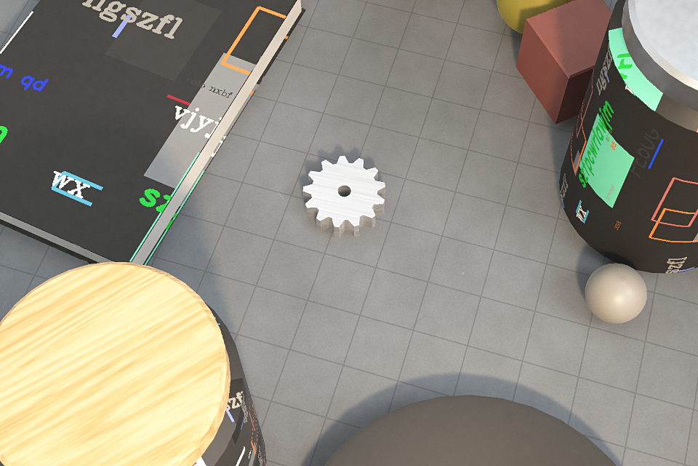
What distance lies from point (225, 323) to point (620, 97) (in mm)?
203

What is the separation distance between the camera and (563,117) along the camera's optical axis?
1.703 feet

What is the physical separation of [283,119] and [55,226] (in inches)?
5.00

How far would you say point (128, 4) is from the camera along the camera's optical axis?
1.771ft

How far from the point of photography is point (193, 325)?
34.0cm

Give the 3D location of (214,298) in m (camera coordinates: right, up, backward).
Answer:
(-0.063, -0.031, -0.479)

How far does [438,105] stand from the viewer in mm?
529

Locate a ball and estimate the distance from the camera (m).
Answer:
(616, 293), 0.449 m

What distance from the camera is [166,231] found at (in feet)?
1.623

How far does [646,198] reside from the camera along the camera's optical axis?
0.425 m

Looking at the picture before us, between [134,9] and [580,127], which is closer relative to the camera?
[580,127]

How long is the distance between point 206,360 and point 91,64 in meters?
0.242

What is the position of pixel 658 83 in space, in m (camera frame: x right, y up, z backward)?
(0.114, 0.055, -0.376)

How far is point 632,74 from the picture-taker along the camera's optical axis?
0.386 m

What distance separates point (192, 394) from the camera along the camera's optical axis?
1.079ft

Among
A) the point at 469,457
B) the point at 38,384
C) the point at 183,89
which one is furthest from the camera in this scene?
the point at 183,89

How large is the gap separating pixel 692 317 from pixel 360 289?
155 millimetres
